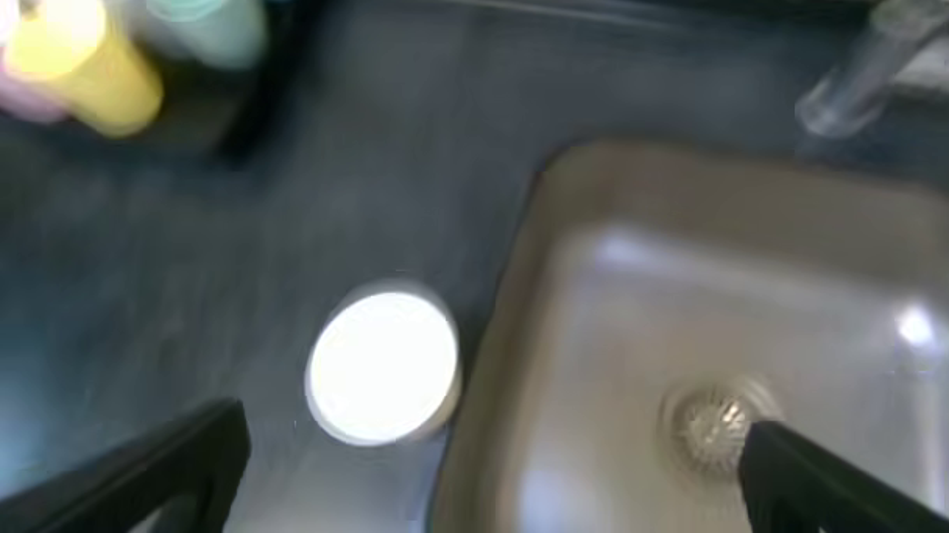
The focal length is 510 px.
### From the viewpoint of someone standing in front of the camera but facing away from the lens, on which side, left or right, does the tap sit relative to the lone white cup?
right

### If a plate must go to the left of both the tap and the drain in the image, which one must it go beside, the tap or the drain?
the drain

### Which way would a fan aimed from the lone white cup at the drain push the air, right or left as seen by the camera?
right

